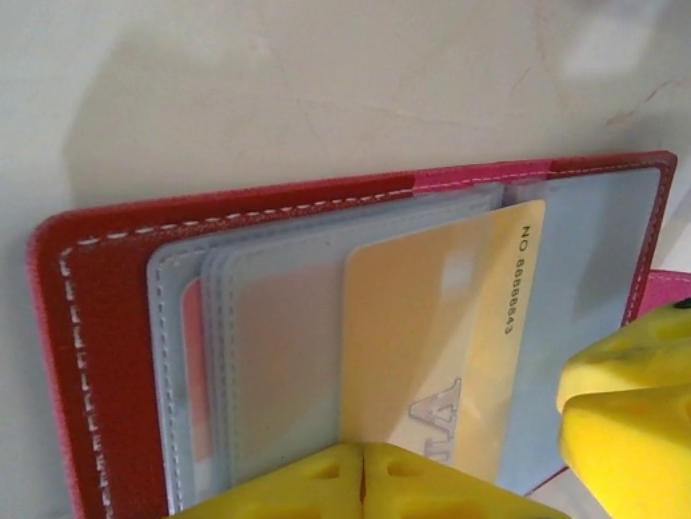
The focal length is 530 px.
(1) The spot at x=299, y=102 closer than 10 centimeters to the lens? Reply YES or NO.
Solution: YES
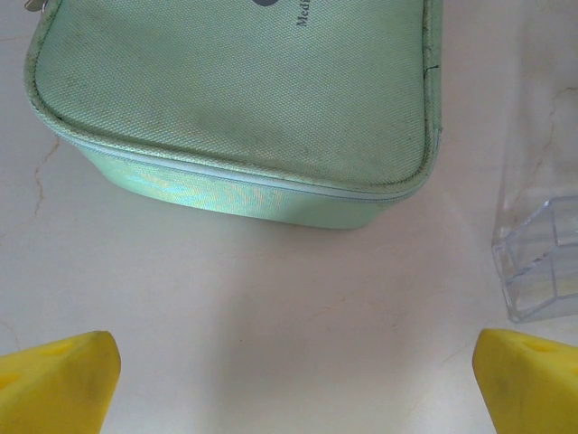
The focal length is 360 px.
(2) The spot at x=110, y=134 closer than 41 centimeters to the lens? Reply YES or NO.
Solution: YES
